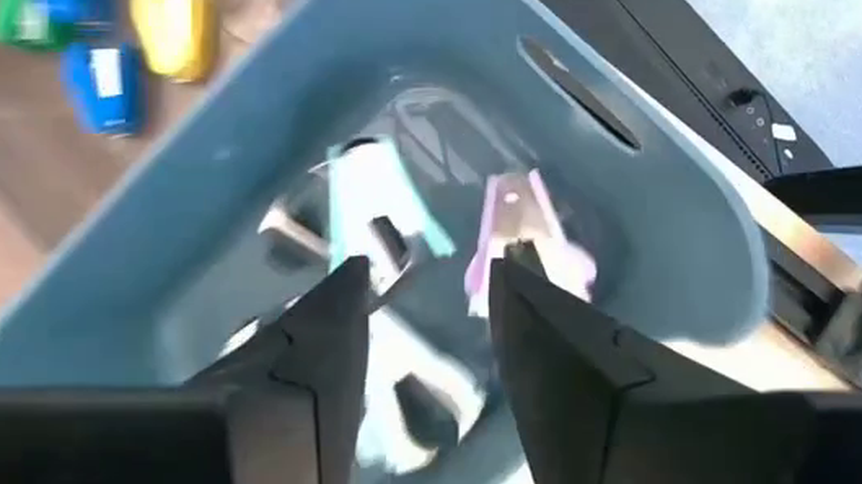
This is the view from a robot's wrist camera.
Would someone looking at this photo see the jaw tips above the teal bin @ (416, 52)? No.
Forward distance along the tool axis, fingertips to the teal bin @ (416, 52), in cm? 10.0 cm.
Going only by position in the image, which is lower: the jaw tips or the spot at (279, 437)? The spot at (279, 437).
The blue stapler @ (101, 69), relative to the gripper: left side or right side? Left.
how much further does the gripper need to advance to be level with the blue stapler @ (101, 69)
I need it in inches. 4.9 in.
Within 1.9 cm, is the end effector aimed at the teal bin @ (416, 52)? No.
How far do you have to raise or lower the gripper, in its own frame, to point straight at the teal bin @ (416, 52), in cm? 3.5 cm up.
